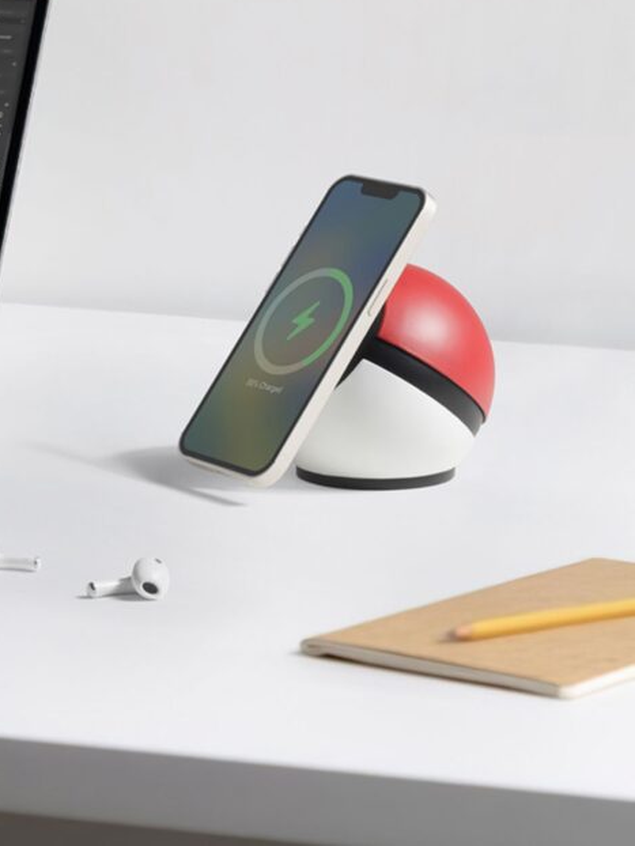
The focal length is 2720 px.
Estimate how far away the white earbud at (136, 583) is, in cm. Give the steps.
Opposite edges: (88, 583), (168, 587)
Physical size across the line of sight ≈ 3.0 cm
Apparent size = √((168 − 88)² + (587 − 583)²) = 80 px
Distance = focal length × physical size / apparent size = 2720 × 3.0 / 80 = 102.0 cm
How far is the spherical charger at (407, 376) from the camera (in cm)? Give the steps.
Opposite edges: (440, 276), (318, 485)
Physical size across the line of sight ≈ 10.4 cm
Apparent size = √((440 − 318)² + (485 − 276)²) = 242 px
Distance = focal length × physical size / apparent size = 2720 × 10.4 / 242 = 116.9 cm
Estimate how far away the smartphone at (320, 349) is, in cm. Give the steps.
Opposite edges: (394, 182), (222, 472)
Physical size across the line of sight ≈ 14.5 cm
Apparent size = √((394 − 222)² + (472 − 182)²) = 337 px
Distance = focal length × physical size / apparent size = 2720 × 14.5 / 337 = 117.0 cm
